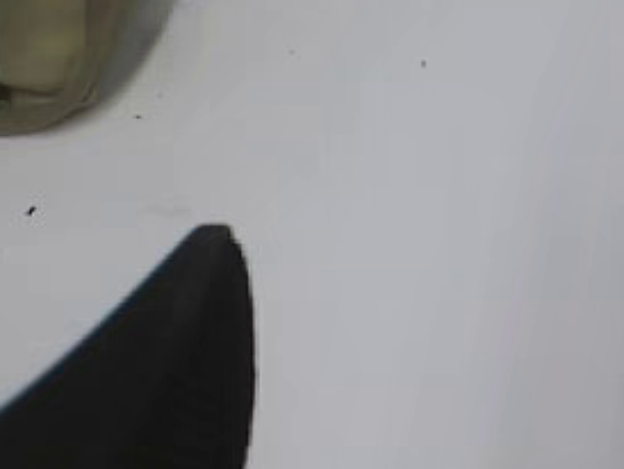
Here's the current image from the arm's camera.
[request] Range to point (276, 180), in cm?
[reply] 41.1 cm.
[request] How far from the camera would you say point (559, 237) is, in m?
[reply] 0.383 m.
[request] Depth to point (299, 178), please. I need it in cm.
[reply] 41.0 cm.
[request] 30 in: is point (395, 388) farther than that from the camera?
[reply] No.
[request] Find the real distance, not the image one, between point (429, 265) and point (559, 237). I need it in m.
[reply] 0.046 m.
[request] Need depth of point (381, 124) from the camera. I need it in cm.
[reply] 41.5 cm.
